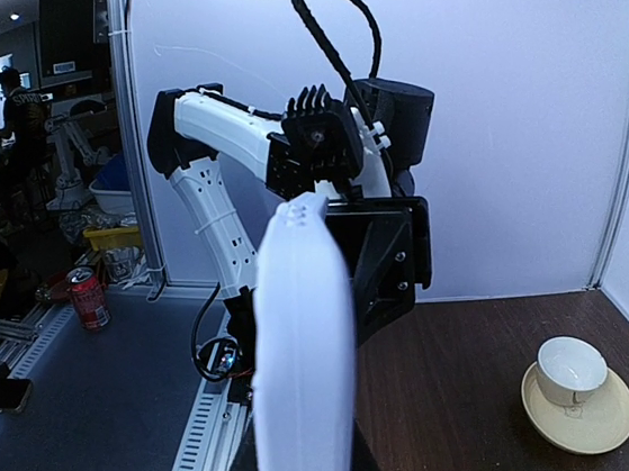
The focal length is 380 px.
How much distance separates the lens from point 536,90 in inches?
23.24

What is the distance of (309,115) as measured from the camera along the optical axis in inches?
7.55

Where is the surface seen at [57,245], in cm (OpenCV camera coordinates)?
(-213.6, 9.8, 269.1)

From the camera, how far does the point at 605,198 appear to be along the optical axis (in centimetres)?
67.7

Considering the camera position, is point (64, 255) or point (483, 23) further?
point (64, 255)

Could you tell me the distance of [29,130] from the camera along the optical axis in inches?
105.53

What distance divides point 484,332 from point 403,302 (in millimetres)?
494

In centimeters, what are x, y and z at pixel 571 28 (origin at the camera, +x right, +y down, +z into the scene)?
(48.5, -38.2, 53.0)

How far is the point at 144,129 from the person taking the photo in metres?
0.64

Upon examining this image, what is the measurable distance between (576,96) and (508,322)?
1.507ft

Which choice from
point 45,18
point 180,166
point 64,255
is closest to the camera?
point 180,166

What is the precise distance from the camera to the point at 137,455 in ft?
1.35

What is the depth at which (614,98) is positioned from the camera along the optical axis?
583 millimetres

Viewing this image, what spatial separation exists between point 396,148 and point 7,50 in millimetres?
5370

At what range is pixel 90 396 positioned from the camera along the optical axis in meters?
0.49

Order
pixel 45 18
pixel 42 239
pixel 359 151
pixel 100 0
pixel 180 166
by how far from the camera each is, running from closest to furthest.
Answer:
pixel 359 151, pixel 180 166, pixel 45 18, pixel 100 0, pixel 42 239

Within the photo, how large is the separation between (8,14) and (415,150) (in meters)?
5.28

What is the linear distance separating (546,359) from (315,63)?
58.6cm

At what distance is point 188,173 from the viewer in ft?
1.58

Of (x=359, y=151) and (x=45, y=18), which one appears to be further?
(x=45, y=18)

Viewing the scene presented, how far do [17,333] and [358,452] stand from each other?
79.5 centimetres

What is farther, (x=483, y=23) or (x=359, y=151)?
(x=483, y=23)

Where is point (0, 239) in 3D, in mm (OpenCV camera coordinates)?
(-1512, 33, 1409)
